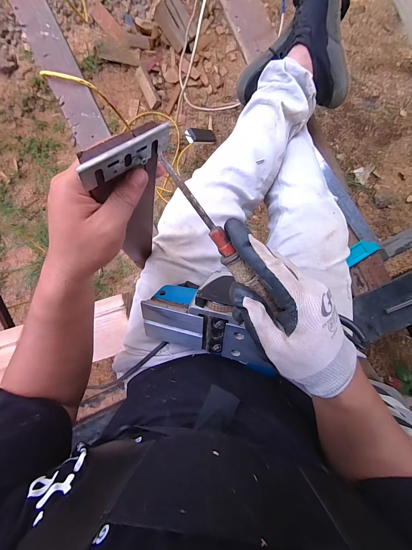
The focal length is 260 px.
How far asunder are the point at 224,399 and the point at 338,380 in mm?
131

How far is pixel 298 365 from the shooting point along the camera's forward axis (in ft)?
0.700

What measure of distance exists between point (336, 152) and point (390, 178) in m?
0.326

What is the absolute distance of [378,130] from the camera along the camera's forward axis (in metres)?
1.417

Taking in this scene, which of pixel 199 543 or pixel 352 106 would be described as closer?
pixel 199 543

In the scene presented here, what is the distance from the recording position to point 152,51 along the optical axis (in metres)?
1.438

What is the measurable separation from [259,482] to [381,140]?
177.0 cm

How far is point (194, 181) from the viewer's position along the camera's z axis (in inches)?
16.99

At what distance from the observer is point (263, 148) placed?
472 mm

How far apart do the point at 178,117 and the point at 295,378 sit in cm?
157.6

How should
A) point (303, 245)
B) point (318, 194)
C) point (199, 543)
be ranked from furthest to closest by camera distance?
point (318, 194) → point (303, 245) → point (199, 543)

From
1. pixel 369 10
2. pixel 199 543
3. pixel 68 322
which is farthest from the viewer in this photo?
pixel 369 10

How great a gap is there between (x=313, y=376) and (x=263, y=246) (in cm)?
11.7

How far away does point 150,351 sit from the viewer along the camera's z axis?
417mm

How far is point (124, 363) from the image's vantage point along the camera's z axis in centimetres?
43.9

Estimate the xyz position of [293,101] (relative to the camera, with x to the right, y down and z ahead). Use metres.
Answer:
(0.164, -0.326, 0.493)

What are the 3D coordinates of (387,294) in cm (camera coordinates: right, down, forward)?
(38.5, 4.0, 55.4)

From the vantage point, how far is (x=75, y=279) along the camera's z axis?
245mm

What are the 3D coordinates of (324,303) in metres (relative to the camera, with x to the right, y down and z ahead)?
(0.096, 0.023, 0.212)

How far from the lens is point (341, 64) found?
0.505 metres

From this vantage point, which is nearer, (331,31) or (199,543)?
(199,543)

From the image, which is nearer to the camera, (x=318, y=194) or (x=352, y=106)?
(x=318, y=194)

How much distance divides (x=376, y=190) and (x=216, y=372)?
5.031ft
